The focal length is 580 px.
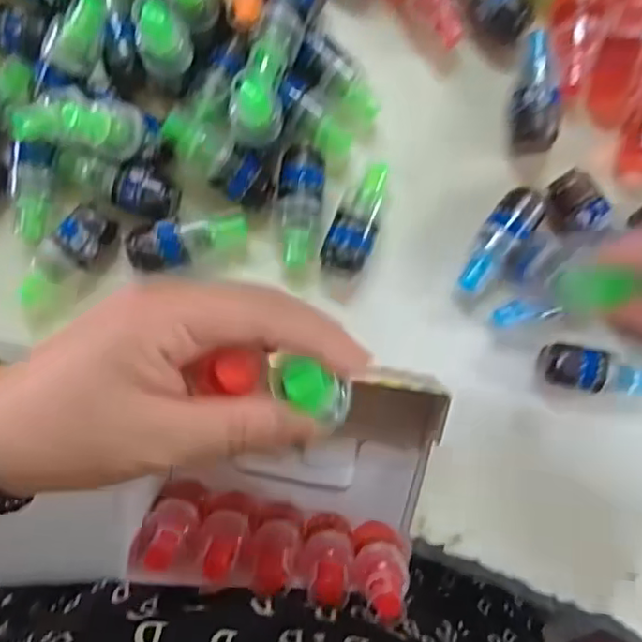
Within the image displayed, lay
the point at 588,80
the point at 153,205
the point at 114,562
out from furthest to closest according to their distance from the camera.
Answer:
the point at 588,80, the point at 153,205, the point at 114,562

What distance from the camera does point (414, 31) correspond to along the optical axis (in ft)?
1.39

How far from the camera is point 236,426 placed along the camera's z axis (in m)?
0.20

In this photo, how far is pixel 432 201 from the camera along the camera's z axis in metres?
0.41

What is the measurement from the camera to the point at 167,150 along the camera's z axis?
15.16 inches

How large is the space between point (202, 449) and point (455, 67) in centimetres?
34.3

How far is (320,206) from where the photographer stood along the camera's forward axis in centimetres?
39.7

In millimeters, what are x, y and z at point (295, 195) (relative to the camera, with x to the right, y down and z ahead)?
(-17, -80, 384)

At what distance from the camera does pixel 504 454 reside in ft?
1.32

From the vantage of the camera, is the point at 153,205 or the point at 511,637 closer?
the point at 153,205

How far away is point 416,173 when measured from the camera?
0.42 meters

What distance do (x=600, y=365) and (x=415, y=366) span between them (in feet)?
0.39

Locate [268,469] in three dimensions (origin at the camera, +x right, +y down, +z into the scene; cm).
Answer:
(-3.4, 9.5, 36.7)

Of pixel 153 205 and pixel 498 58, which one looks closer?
pixel 153 205

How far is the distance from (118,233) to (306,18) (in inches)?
7.02

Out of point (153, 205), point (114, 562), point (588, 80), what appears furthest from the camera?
point (588, 80)

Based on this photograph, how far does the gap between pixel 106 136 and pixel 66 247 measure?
73mm

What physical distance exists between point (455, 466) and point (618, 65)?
0.29 metres

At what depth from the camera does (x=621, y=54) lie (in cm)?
41.1

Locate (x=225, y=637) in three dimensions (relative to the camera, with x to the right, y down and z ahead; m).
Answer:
(-0.040, 0.134, 0.235)

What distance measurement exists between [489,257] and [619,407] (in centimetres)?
13.3

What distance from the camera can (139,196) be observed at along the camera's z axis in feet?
1.22

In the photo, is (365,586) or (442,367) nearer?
(365,586)
